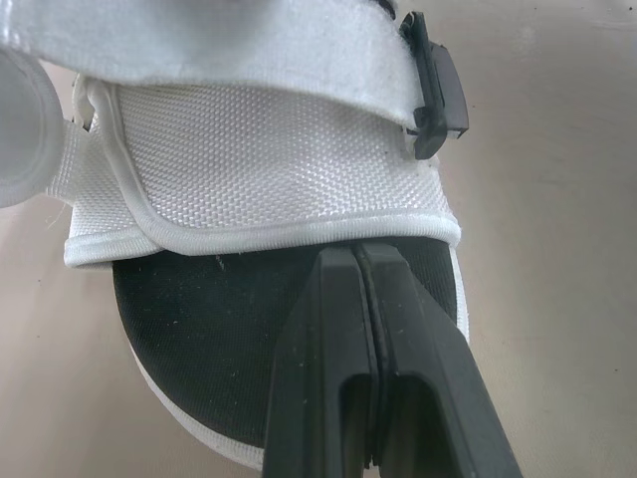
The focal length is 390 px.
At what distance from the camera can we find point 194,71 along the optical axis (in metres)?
0.074

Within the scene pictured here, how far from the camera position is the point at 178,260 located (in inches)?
4.16

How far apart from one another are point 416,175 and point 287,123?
0.035 meters

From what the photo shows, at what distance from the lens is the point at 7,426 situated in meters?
0.117

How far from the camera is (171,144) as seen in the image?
103 millimetres

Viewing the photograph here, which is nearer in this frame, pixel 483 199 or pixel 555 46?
pixel 483 199

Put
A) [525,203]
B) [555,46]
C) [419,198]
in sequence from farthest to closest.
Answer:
1. [555,46]
2. [525,203]
3. [419,198]

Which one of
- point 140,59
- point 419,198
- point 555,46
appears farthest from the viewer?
point 555,46

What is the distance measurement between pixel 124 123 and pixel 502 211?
0.118 meters

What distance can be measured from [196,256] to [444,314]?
6.6cm

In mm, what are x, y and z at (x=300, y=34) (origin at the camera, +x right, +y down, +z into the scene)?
(-4, -41, 77)

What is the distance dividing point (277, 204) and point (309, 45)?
0.036 metres

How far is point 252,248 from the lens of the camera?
9.5cm

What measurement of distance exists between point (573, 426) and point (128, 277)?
0.119 m

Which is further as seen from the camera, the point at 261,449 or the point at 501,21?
the point at 501,21

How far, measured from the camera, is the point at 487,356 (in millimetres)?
102

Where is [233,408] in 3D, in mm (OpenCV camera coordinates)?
(-20, 39, 89)

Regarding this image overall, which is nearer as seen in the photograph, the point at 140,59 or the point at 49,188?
the point at 140,59

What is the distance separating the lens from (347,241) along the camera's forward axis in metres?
0.091

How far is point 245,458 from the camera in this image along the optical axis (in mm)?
87

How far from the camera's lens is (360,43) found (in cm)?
8.2

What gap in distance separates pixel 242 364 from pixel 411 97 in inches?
2.92

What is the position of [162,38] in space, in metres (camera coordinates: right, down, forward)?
(-0.029, -0.036, 0.069)
